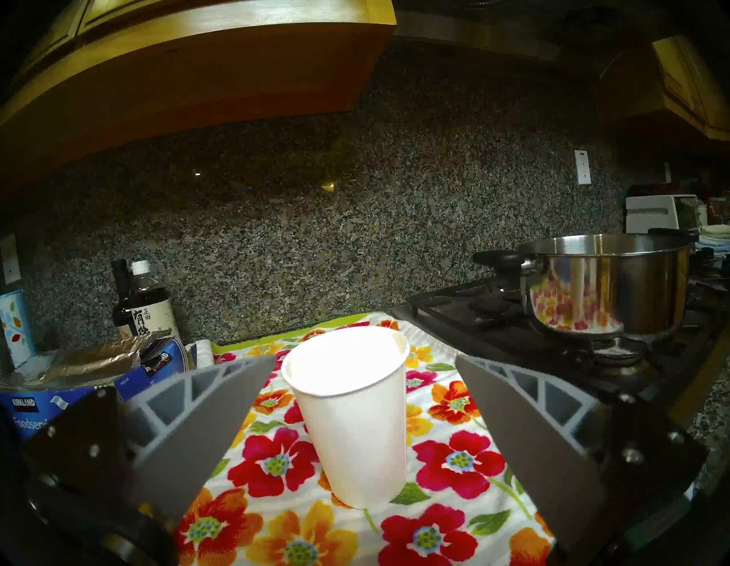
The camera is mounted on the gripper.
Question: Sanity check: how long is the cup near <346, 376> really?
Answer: I make the cup near <346, 376> about 12.2 cm.

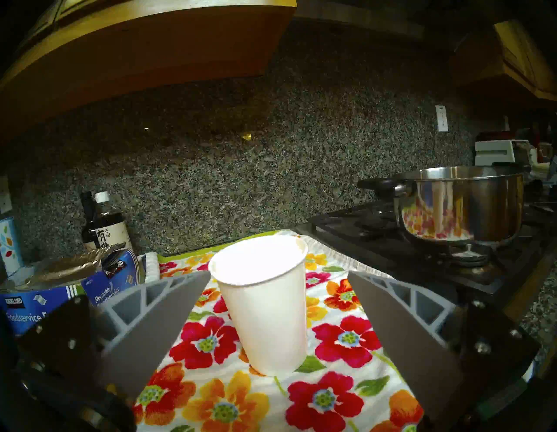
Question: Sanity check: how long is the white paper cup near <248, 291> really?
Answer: I make the white paper cup near <248, 291> about 12.1 cm.

